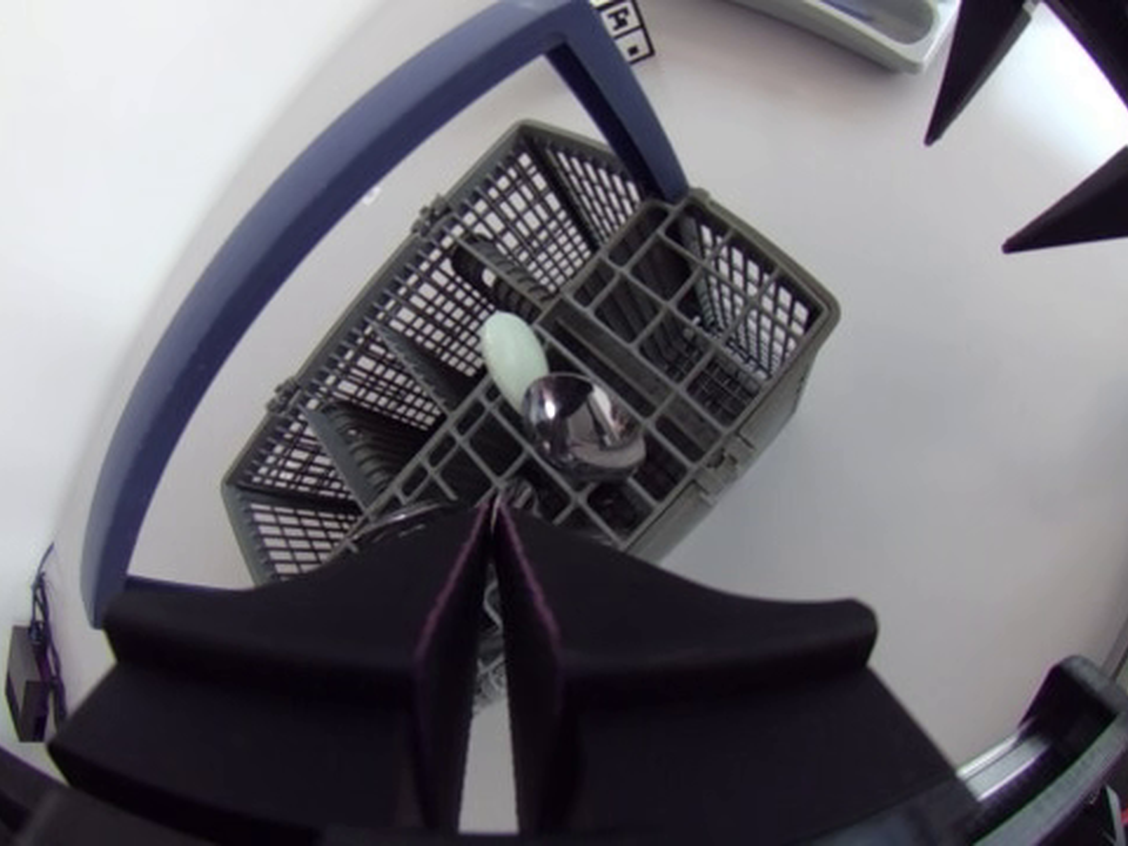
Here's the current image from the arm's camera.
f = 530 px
1. How wide is the pale green utensil from the gripper's point of view (mm)? Tell me briefly.
Side to side, the width of the pale green utensil is about 17 millimetres.
2. Range to the pale green utensil (mm)? Tell me briefly.
From the lens, the pale green utensil is about 120 millimetres away.
